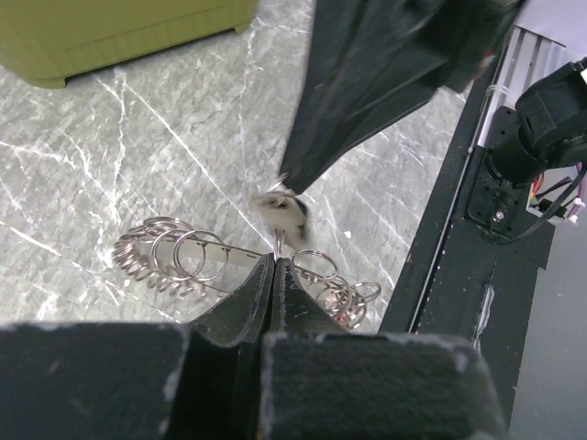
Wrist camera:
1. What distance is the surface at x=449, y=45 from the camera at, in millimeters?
Approx. 130 mm
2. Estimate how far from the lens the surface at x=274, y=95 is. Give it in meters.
Approx. 0.481 m
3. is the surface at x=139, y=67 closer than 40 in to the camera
Yes
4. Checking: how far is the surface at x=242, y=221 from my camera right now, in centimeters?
Approx. 40.8 cm
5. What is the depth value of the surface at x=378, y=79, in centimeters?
Approx. 11.7 cm
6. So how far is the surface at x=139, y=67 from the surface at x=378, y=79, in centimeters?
Approx. 45.1 cm
